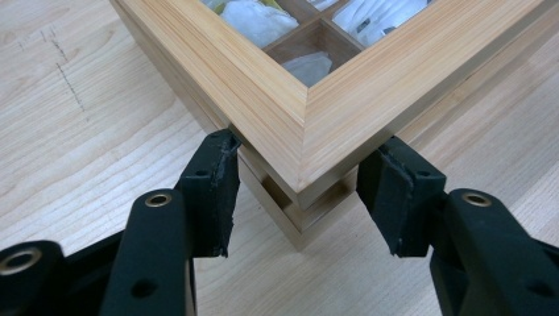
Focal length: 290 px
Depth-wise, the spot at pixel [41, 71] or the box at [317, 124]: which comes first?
the box at [317, 124]

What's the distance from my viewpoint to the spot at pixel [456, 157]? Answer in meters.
0.193 meters

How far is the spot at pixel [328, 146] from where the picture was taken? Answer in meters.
0.083 meters

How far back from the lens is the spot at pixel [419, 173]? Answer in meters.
0.077 meters

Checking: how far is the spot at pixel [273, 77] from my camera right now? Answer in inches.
3.8 inches

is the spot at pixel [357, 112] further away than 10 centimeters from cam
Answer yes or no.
no

